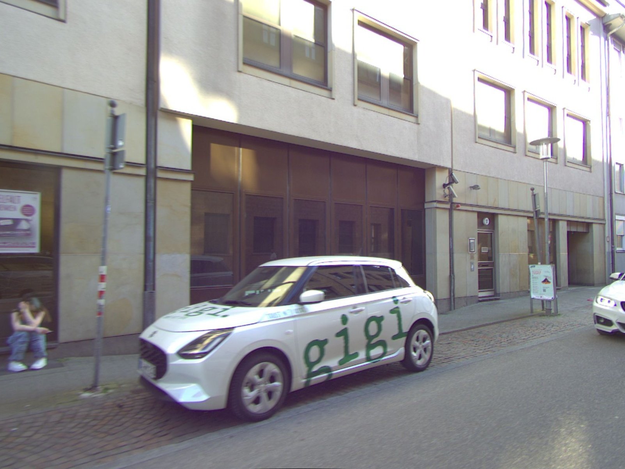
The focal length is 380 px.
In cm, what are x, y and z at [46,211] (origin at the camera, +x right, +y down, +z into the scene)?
(-399, -33, 567)

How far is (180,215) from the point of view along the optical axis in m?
6.87

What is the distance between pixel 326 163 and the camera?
372 inches

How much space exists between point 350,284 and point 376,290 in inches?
14.7

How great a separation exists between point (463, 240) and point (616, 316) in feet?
17.7

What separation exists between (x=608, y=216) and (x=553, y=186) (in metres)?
5.26

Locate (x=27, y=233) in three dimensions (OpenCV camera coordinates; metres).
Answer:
(-4.20, -0.01, 5.56)

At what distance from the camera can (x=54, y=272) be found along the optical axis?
19.0 feet

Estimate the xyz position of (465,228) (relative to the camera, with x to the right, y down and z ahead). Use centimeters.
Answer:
(473, -17, 1209)

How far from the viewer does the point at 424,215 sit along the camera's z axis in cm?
1148

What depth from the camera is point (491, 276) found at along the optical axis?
13063 mm

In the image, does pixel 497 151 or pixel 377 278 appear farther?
pixel 497 151

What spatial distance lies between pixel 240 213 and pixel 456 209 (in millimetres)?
7089

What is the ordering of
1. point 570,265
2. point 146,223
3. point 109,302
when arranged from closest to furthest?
point 109,302 → point 146,223 → point 570,265

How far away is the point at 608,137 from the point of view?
18.7 m

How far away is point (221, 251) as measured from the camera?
1429cm

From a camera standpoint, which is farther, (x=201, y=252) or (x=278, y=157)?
(x=201, y=252)

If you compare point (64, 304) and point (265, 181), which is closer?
point (64, 304)

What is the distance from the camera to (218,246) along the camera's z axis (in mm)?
14344

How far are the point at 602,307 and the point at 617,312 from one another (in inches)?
9.7

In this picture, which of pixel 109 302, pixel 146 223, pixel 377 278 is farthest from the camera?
pixel 146 223

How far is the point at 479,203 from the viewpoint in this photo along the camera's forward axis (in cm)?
1253

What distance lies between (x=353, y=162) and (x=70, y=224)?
6.58m
